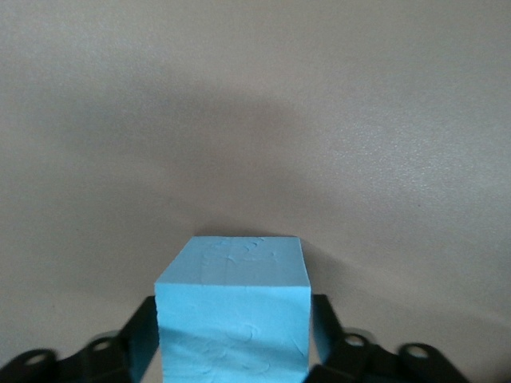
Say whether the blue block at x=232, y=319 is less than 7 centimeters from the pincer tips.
Yes
